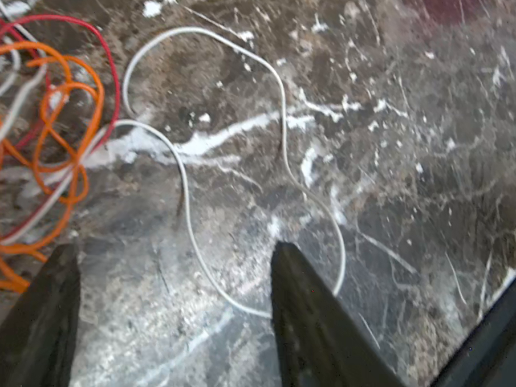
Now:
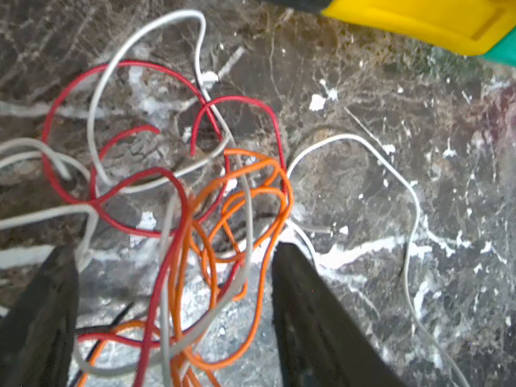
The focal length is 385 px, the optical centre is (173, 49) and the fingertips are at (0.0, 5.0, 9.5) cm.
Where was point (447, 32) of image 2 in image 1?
out of view
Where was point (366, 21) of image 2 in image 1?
out of view
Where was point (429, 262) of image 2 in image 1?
[312, 130]
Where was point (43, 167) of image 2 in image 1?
out of view
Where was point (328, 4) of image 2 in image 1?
out of view
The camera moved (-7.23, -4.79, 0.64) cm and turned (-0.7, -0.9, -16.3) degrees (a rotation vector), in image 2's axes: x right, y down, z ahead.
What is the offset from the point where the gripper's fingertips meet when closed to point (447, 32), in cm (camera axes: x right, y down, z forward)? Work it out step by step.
Same point in image 1: out of view, so can't triangulate
Depth by eye: about 18.8 cm
Right of the camera = (x - centre x) * depth / focal length = (447 - 173) * 18.8 / 385 = 13.4 cm
Down from the camera = (y - centre y) * depth / focal length = (32 - 49) * 18.8 / 385 = -0.8 cm
Offset = (right, down, depth) - fingertips = (13.4, -0.8, 18.8) - (0.0, 5.0, 9.5) = (13.4, -5.8, 9.3) cm
Between the fingers? no
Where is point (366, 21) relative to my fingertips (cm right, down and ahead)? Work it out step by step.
Same point in image 1: out of view, so can't triangulate
Depth by eye: about 16.6 cm
Right of the camera = (x - centre x) * depth / focal length = (366 - 173) * 16.6 / 385 = 8.3 cm
Down from the camera = (y - centre y) * depth / focal length = (21 - 49) * 16.6 / 385 = -1.2 cm
Offset = (right, down, depth) - fingertips = (8.3, -1.2, 16.6) - (0.0, 5.0, 9.5) = (8.3, -6.2, 7.1) cm
Between the fingers? no
